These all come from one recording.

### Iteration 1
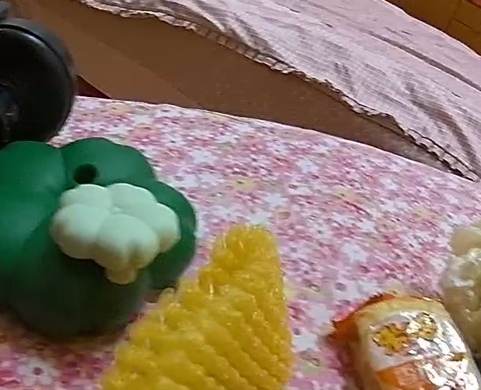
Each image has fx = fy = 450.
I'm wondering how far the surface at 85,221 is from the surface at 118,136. 4.8 in
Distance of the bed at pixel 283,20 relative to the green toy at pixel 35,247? 35.7 in
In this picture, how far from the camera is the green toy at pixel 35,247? 4.9 in
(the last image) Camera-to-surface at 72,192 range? 5.2 in

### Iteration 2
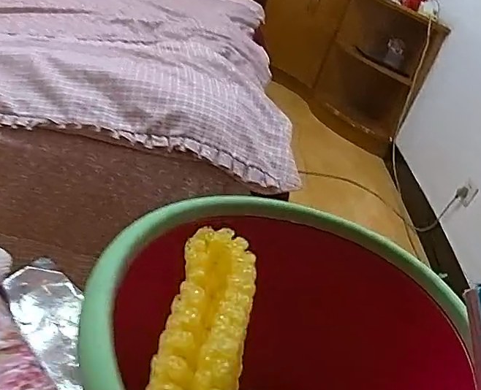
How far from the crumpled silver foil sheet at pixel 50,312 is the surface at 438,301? 15.5 in

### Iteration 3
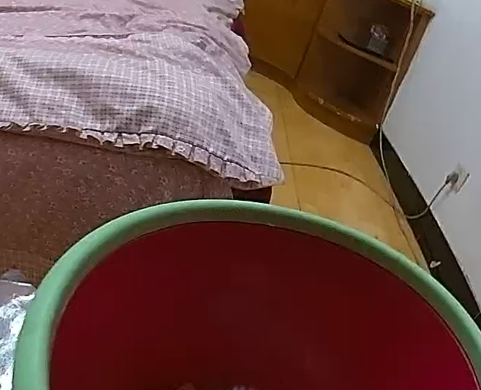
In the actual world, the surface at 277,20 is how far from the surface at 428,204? 59.6 in
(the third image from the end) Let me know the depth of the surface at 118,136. 9.2 in
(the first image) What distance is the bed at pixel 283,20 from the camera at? 36.4 in
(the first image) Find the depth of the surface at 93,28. 42.6 in
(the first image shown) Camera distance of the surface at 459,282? 6.7 in
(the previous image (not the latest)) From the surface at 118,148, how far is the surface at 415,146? 68.1 in
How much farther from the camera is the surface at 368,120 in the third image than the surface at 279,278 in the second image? 75.9 in
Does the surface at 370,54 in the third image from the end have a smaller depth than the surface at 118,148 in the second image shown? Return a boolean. false
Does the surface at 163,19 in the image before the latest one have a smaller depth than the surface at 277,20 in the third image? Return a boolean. true
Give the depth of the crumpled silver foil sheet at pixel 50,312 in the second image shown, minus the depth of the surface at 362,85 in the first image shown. -13.4 in
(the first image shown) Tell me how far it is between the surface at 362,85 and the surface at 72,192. 29.4 in
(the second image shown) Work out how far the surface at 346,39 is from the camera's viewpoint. 95.1 in
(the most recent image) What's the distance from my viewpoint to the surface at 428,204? 64.5 in
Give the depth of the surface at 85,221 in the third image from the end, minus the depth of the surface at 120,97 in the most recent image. -18.1 in
